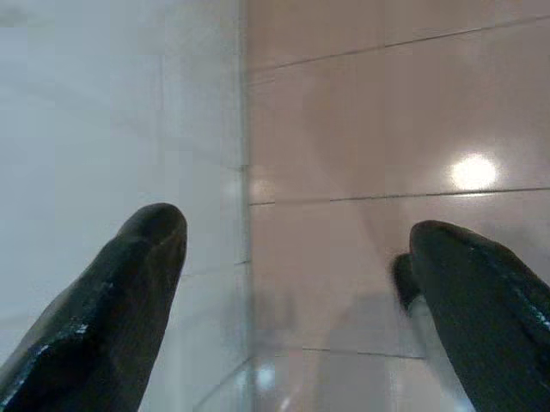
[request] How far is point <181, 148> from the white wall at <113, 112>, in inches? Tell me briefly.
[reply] Somewhere around 5.1 in.
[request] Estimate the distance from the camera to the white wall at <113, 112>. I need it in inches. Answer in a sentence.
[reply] The white wall at <113, 112> sits about 15.6 in away.
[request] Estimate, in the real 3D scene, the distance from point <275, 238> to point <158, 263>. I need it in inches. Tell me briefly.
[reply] About 24.9 in apart.
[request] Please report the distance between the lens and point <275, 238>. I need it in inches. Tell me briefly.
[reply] Roughly 27.9 in from the viewpoint.
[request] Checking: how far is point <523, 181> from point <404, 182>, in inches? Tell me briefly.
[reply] About 7.4 in apart.
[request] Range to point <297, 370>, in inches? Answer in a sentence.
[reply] The depth is 26.6 in.
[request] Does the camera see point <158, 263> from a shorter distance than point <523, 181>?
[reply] yes
